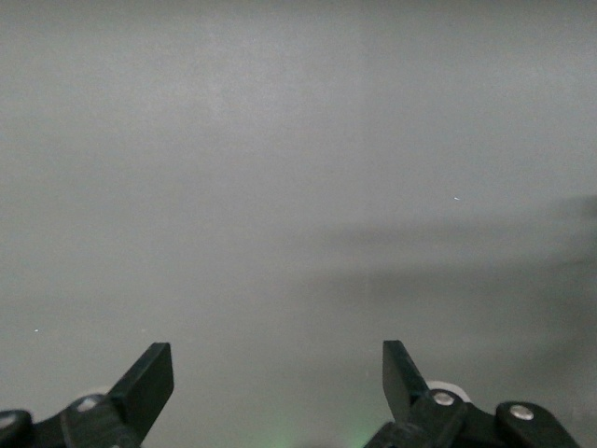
What depth would a depth sensor at the camera report for the spot at pixel (83,116)? Give it in centimetres. No need to be exact. about 53 centimetres
quick check: the spot at pixel (209,370) or the spot at pixel (464,82) closer to cam? the spot at pixel (464,82)
I need to know: is the spot at pixel (481,144) over 70 centimetres from the camera? no
What depth does the camera see the spot at pixel (567,232) at? Give it in centimetres. No need to be exact. about 55 centimetres
the depth at the spot at pixel (464,46)? Give it in centimetres. No need to be exact. about 49 centimetres
Based on this photo, what's the distance between the spot at pixel (464,46) and the spot at pixel (83,116)? Give it in centimetres. No need to be exact. about 55 centimetres
What's the camera depth reading for the spot at pixel (471,348)? Give it in centimetres. No need to be exact. about 60 centimetres
